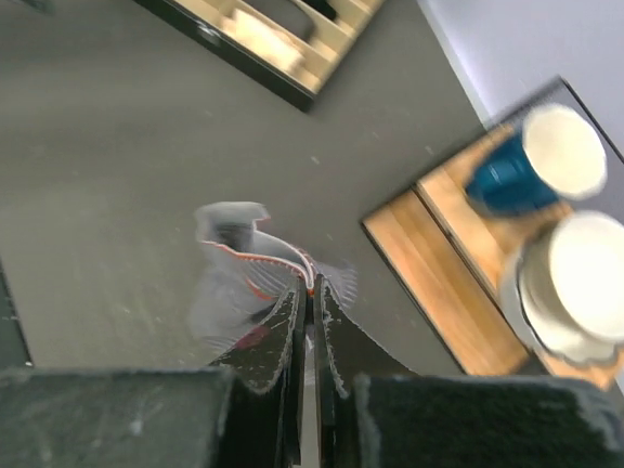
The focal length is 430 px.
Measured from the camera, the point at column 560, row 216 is 40.4 cm away.
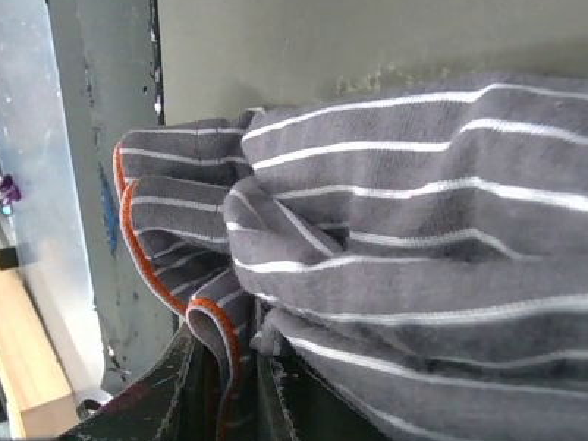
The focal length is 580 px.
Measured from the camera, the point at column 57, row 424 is 55.4 cm away.
